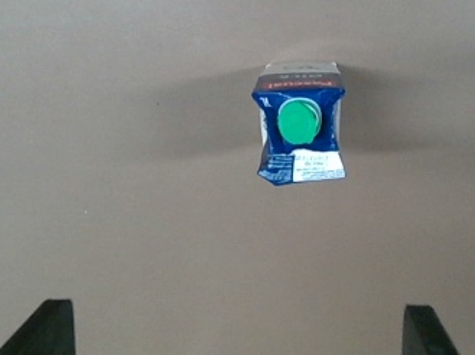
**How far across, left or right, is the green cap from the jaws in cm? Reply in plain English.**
Looks like 2.9cm right.

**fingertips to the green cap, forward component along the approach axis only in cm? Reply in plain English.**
I'd say 25.2cm.

